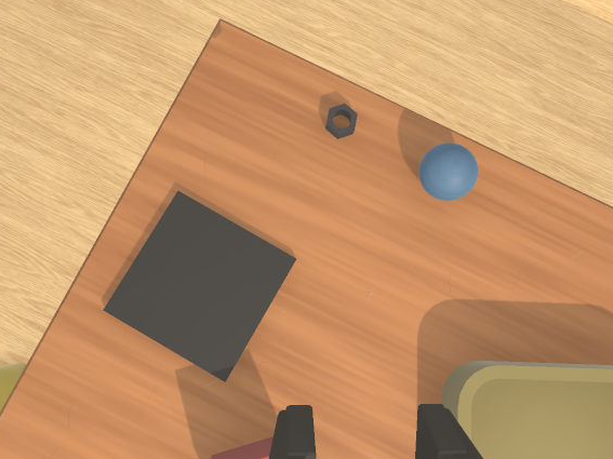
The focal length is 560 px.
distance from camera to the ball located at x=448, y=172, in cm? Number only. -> 28.6
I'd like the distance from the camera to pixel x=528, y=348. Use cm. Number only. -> 30.4
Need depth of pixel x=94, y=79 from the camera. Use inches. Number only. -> 40.0
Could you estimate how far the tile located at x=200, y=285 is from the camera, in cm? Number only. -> 29.7
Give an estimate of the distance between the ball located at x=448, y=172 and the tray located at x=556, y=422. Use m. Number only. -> 0.145
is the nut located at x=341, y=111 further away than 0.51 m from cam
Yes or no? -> no
